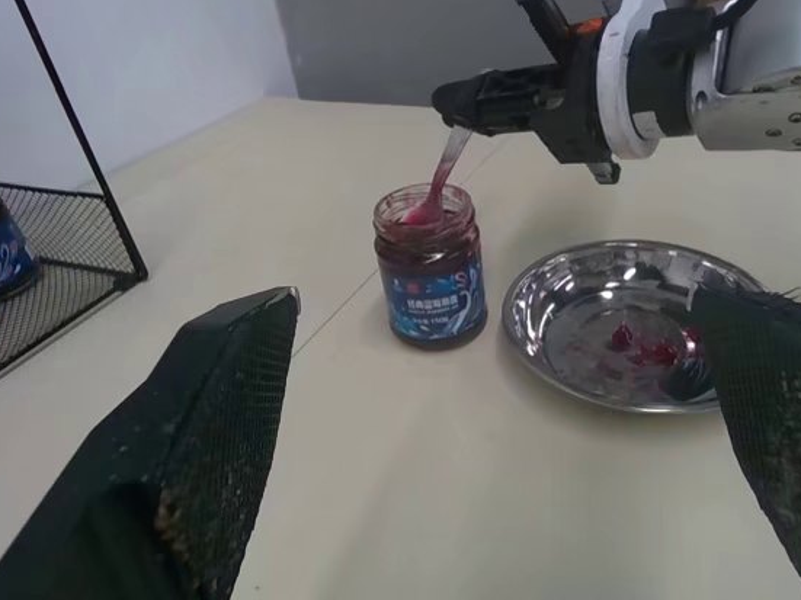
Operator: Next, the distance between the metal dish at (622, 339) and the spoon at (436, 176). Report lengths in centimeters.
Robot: 12.9 cm
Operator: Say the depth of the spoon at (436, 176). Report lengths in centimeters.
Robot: 30.4 cm
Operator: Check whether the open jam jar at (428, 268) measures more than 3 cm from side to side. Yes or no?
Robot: yes
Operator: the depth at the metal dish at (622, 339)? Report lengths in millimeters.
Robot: 298 mm
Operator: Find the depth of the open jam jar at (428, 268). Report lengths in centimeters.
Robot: 28.5 cm
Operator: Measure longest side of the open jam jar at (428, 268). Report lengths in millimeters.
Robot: 87 mm
